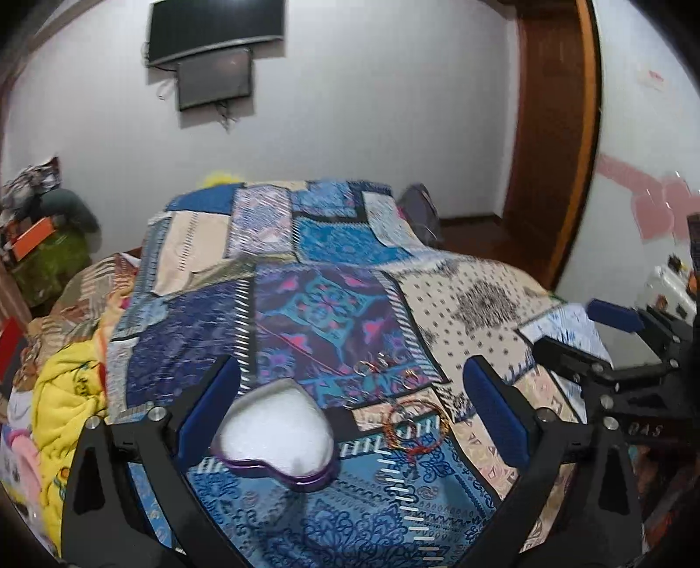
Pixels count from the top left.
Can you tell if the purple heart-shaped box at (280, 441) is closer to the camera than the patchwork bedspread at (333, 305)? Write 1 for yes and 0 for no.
1

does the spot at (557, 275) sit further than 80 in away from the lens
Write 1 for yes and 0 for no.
0

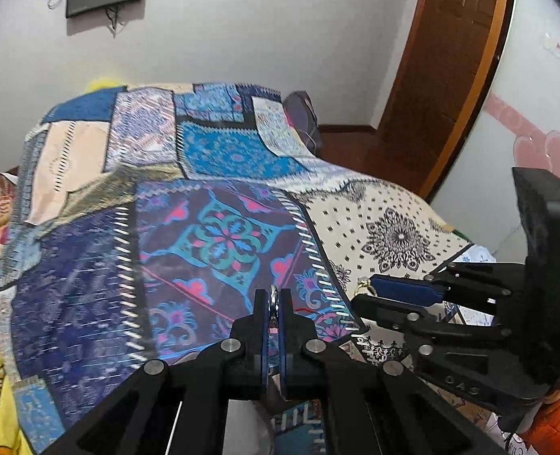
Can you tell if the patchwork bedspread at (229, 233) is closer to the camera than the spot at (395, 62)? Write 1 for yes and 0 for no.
1

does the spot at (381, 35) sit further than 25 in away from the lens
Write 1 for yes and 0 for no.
1

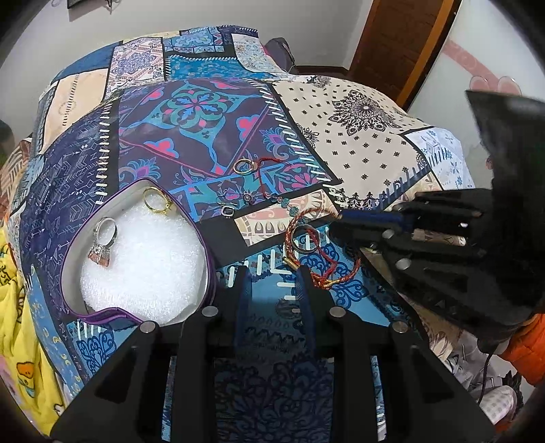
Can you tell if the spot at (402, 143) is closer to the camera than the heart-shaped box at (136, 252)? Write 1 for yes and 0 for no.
0

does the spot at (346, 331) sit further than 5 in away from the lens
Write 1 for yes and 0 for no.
0

